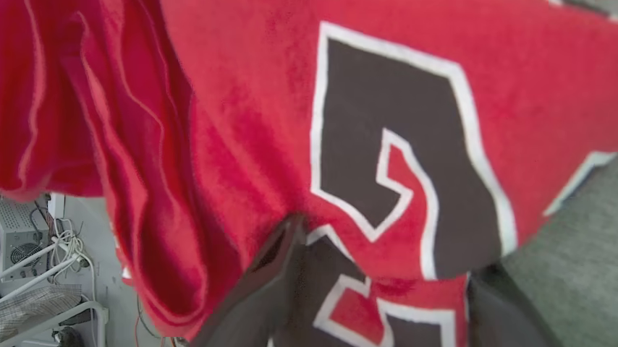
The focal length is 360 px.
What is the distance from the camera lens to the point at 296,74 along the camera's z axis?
91 millimetres

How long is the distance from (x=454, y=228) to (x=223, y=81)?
75 millimetres

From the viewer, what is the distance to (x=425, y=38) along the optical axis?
6.8cm

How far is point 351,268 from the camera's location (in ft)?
0.30

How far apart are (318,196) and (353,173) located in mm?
15

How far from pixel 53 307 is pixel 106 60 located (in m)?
1.31

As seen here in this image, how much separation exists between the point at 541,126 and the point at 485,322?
1.61 inches

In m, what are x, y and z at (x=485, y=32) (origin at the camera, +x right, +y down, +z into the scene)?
(0.032, -0.026, 0.062)

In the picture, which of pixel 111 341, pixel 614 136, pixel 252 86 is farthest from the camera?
pixel 111 341

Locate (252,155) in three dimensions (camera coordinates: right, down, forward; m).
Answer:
(-0.016, -0.005, 0.107)

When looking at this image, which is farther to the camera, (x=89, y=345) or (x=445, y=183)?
(x=89, y=345)

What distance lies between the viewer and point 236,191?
0.374 feet

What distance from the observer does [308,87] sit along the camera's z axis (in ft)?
0.30

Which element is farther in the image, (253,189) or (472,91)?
(253,189)

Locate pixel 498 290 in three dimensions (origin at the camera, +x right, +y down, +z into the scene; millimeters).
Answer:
(39, 25, 69)

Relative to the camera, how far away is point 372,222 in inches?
3.43

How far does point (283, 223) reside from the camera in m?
0.10

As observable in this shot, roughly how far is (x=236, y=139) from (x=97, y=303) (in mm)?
1396

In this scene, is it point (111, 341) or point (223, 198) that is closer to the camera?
point (223, 198)

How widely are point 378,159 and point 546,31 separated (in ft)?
0.14

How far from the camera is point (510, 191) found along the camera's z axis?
0.06 m

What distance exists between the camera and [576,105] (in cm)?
5.6

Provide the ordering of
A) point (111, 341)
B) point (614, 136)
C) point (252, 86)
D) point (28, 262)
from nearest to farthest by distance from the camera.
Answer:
1. point (614, 136)
2. point (252, 86)
3. point (111, 341)
4. point (28, 262)
